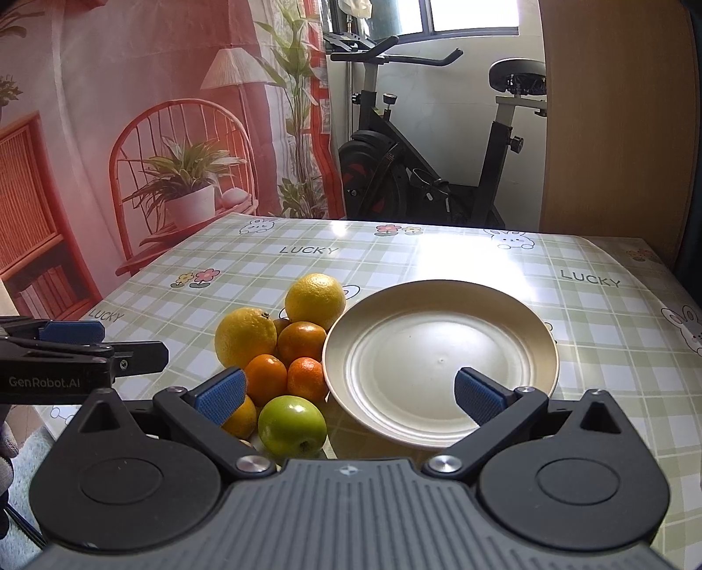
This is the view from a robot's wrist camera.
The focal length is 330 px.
From the viewpoint of this photo, point x=291, y=332 is 270 mm away.
Depth comparison of point x=164, y=91 and point x=463, y=215: the farther is point x=463, y=215.
Subtracting the depth of point x=506, y=531 from that of point x=116, y=151 gives 509 mm.
The distance from the camera to point x=223, y=236 comes out to 582 mm.
